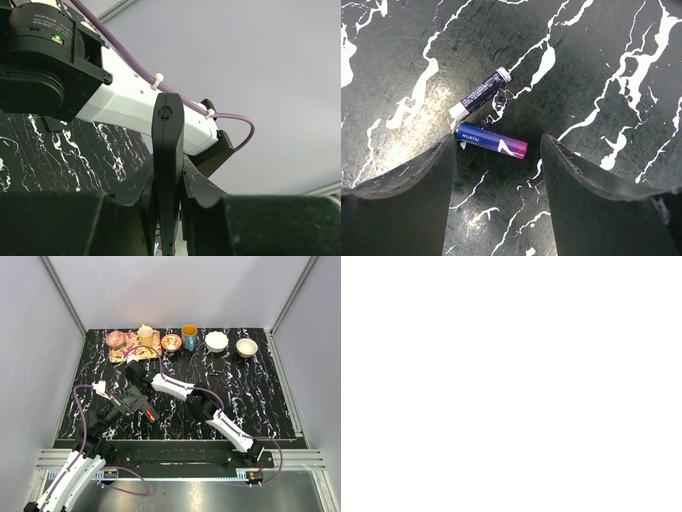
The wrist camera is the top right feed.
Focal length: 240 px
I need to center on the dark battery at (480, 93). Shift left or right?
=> left
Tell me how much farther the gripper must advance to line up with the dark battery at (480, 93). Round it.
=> 2 centimetres
